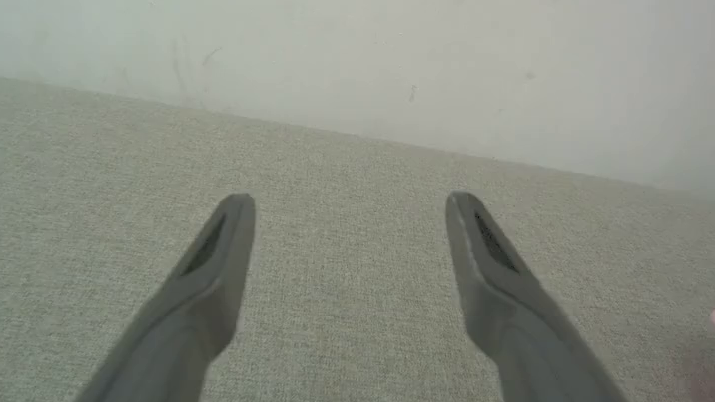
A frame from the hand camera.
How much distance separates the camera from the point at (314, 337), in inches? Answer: 9.3 inches
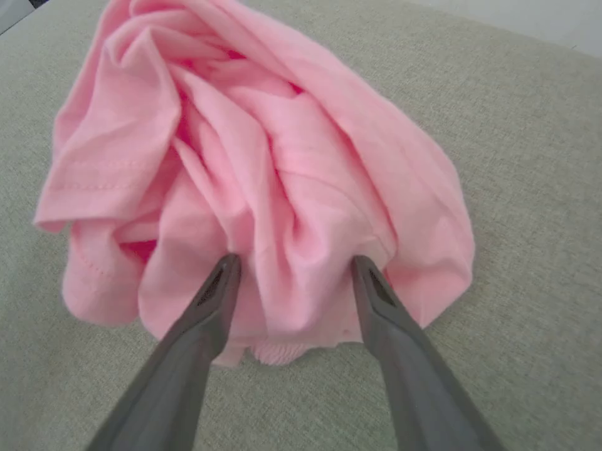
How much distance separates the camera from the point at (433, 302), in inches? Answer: 5.2 inches
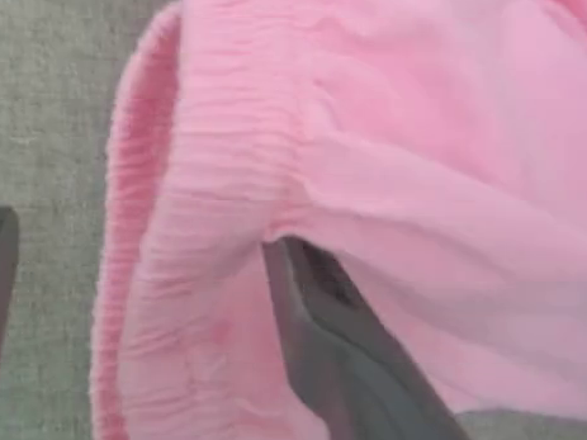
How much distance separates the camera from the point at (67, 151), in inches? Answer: 5.1 inches
